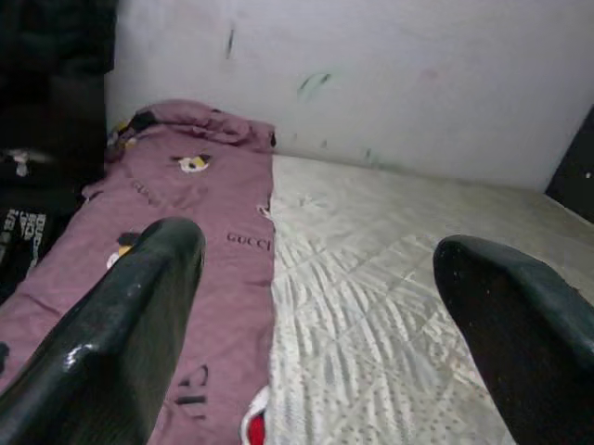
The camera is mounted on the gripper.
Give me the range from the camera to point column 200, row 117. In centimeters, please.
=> approximately 127.9 centimeters
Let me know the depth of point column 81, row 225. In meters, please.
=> approximately 0.798 meters
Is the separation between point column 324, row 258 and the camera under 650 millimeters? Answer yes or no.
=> no
